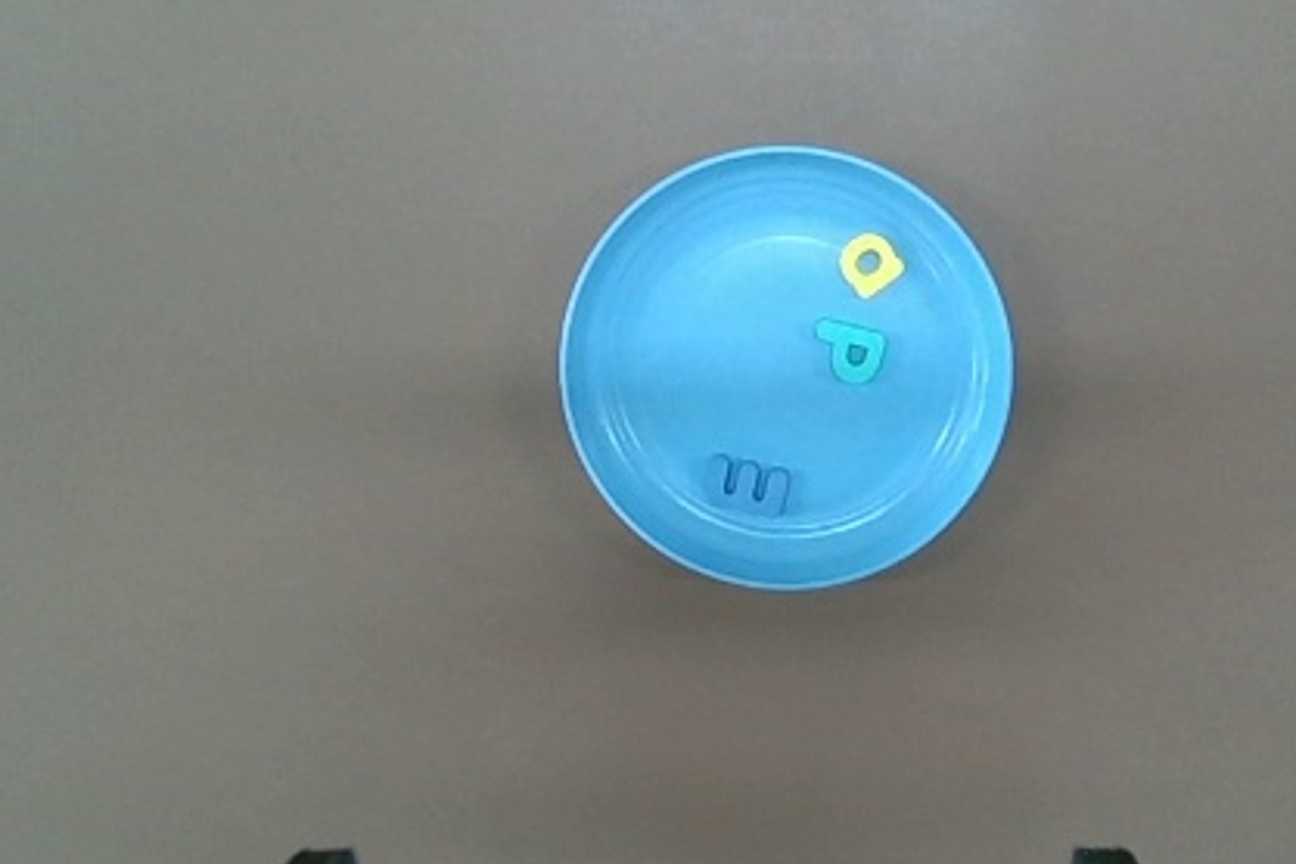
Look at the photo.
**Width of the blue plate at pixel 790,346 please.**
approximately 19.6 centimetres

